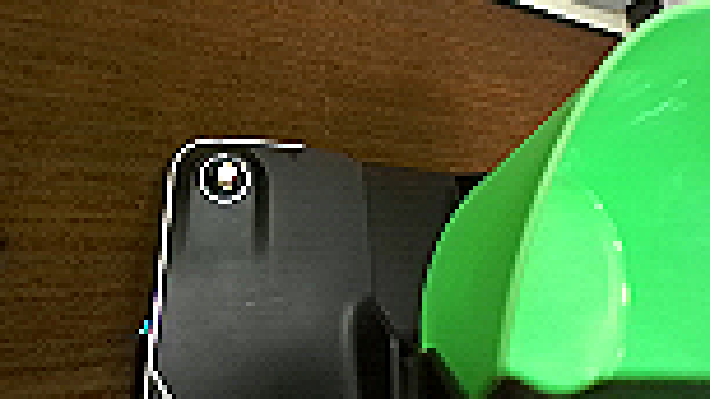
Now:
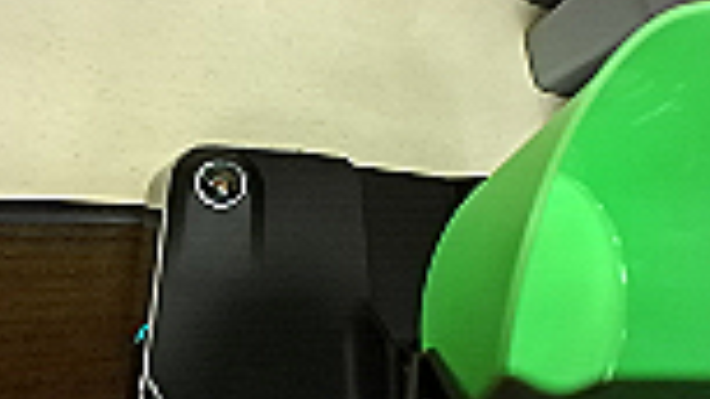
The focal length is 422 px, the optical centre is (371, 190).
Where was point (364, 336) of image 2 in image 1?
[367, 332]
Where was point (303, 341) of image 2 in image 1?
[307, 336]
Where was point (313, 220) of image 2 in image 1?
[317, 216]
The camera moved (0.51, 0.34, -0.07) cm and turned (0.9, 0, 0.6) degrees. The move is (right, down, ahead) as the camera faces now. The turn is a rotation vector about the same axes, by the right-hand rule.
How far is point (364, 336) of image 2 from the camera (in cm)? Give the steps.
Same point in image 1: (367, 332)
Lens distortion: small
With the camera's turn undone = (367, 332) rotated by (-0.9, 0, -0.6) degrees = (369, 339)
Shift in x = 369 - 364 = 5 px, too small to triangulate
Depth ≈ 46.0 cm
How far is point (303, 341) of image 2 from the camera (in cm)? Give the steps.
Same point in image 1: (307, 336)
Lens distortion: small
With the camera's turn undone = (307, 336) rotated by (-0.9, 0, -0.6) degrees = (308, 344)
Shift in x = 308 - 303 = 5 px, too small to triangulate
Depth ≈ 44.0 cm
